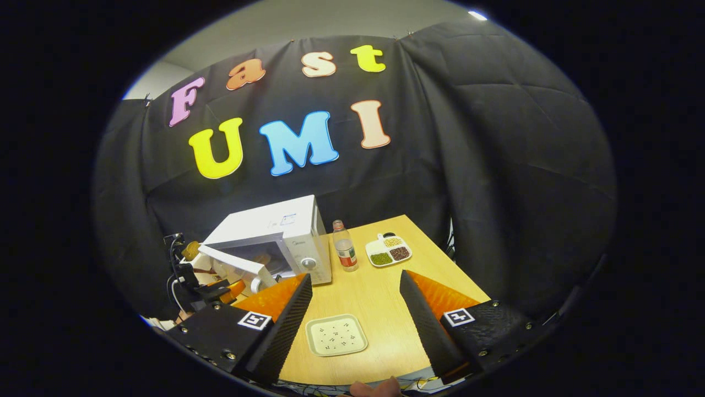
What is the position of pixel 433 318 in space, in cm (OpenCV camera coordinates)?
(4.2, 7.1, 6.8)

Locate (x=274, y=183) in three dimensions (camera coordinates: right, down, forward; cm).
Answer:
(-38.1, -10.2, 77.1)

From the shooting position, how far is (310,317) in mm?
390

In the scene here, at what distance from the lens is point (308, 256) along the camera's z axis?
1.490ft

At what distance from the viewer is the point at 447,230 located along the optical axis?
942 mm

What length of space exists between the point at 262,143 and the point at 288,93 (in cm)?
30.9

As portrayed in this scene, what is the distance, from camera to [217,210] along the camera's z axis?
0.726 m

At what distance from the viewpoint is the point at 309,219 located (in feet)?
1.584

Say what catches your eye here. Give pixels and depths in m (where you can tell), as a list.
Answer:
- small bottle [345,253]: 0.527 m
- microwave [275,229]: 0.451 m
- square plate [336,337]
- door [234,258]

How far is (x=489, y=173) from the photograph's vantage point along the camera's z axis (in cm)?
56.4

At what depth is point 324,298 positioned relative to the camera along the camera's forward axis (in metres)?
0.462

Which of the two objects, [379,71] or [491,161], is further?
[379,71]

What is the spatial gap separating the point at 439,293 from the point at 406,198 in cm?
86.2

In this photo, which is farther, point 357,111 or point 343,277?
point 357,111

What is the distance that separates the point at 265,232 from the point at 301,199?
24.8cm

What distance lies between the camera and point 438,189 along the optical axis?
874 mm

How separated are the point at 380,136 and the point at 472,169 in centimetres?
47.2

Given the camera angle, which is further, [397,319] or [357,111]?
[357,111]
